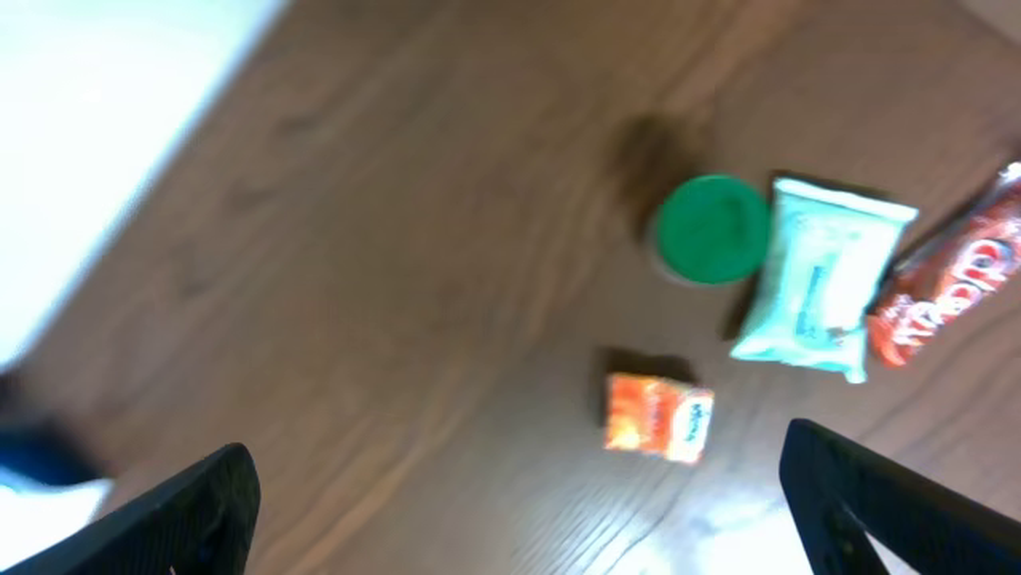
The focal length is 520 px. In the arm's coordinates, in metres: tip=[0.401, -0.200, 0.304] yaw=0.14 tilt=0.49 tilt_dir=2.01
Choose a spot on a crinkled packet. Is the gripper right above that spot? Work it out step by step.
Crinkled packet: at (838, 229)
Spot straight below the gripper: (572, 345)
Error right in the image ≈ 0.185 m
Error up in the image ≈ 0.084 m
Image right, in the arm's axes = (cos(yaw), sin(yaw)) = (cos(0.14), sin(0.14)) = (0.990, 0.140)
Image up, in the arm's axes = (-sin(yaw), cos(yaw)) = (-0.140, 0.990)
Move = error right × image right + error up × image up = 0.185 × (0.990, 0.140) + 0.084 × (-0.140, 0.990) = (0.171, 0.109) m
New position = tip + move = (0.401, -0.200) + (0.171, 0.109) = (0.572, -0.091) m
Distance to move = √(0.171² + 0.109²) = 0.203 m
Lined up (within 0.02 m)? 0.203 ≥ 0.02, so no
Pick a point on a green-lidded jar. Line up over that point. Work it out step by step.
Green-lidded jar: at (710, 221)
Spot straight below the gripper: (572, 345)
Error right in the image ≈ 0.086 m
Error up in the image ≈ 0.082 m
Image right, in the arm's axes = (cos(yaw), sin(yaw)) = (cos(0.14), sin(0.14)) = (0.990, 0.140)
Image up, in the arm's axes = (-sin(yaw), cos(yaw)) = (-0.140, 0.990)
Move = error right × image right + error up × image up = 0.086 × (0.990, 0.140) + 0.082 × (-0.140, 0.990) = (0.074, 0.093) m
New position = tip + move = (0.401, -0.200) + (0.074, 0.093) = (0.475, -0.107) m
Distance to move = √(0.074² + 0.093²) = 0.119 m
Lined up before the move (within 0.02 m)? 0.119 ≥ 0.02, so no
